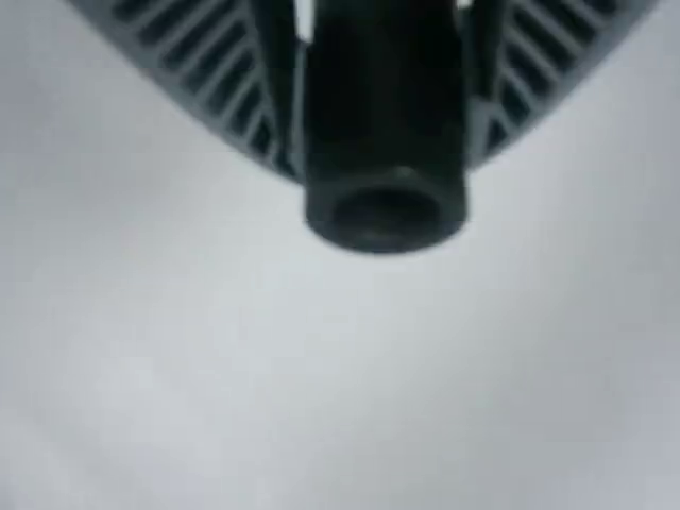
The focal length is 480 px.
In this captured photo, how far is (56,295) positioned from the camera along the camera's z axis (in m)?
0.258

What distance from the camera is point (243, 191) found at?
0.277m

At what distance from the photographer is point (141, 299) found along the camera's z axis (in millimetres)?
259

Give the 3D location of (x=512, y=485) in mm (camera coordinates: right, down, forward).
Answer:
(84, 112, 228)

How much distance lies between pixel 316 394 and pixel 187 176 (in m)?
0.143

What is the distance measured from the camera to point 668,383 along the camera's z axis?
240 mm

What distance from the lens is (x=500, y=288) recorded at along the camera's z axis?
257 millimetres

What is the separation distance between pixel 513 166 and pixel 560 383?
0.395 ft

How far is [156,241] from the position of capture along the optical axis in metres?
0.268

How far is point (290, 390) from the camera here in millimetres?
244

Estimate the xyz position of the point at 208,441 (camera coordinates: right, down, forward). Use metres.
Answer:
(-0.061, 0.095, 0.237)

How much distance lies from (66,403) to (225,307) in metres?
0.091

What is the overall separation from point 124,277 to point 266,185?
9.2 cm

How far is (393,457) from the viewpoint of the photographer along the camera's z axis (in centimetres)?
23.3
